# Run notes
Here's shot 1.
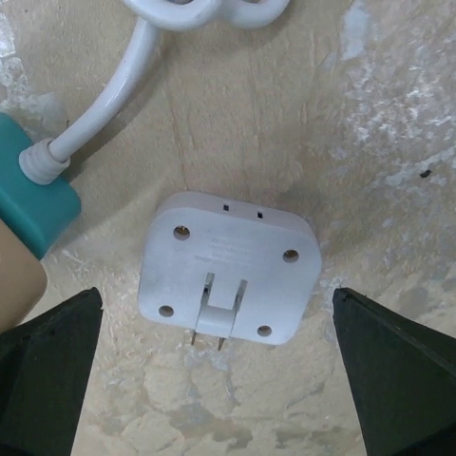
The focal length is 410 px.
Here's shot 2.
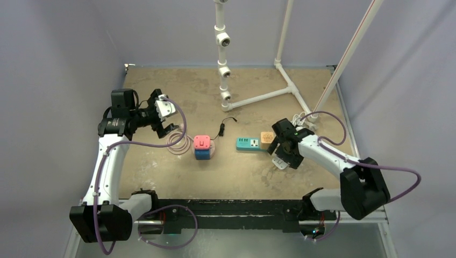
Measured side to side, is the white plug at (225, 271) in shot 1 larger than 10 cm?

No.

